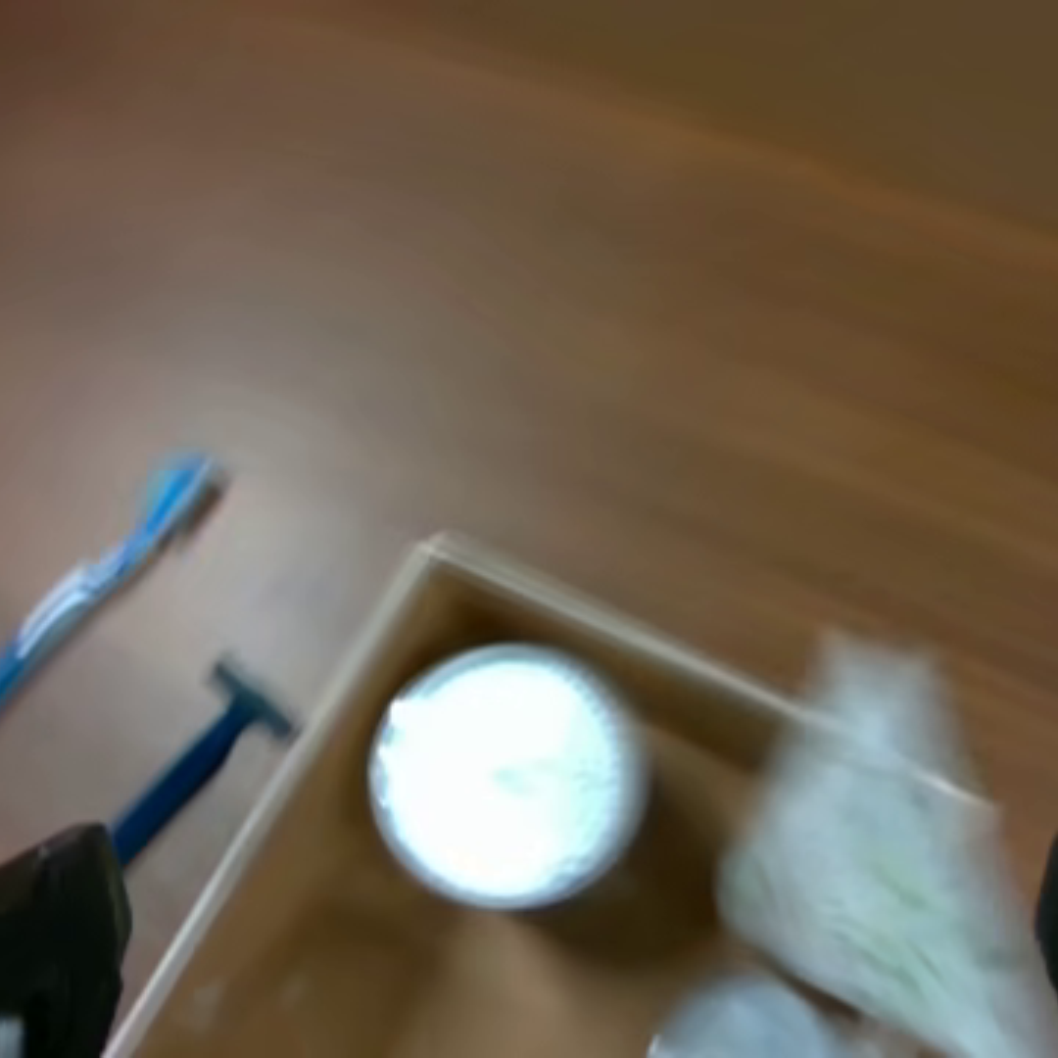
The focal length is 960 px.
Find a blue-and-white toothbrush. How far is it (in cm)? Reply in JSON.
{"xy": [189, 483], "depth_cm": 43.5}
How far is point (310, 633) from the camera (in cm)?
40.6
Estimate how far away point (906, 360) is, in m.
0.451
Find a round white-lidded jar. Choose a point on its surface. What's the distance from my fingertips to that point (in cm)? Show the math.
Where the fingertips would meet: at (606, 875), depth ≈ 9.5 cm
Round white-lidded jar: at (509, 768), depth ≈ 29.8 cm
Ahead = object depth - fingertip depth = 29.8 - 9.5 = 20.3 cm
Right of the fingertips ≈ -3.1 cm
Down from the fingertips ≈ 4.1 cm
Straight-line distance = √(ahead² + right² + down²) = √(20.3² + (-3.1)² + 4.1²) = 20.9 cm
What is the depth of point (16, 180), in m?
0.520
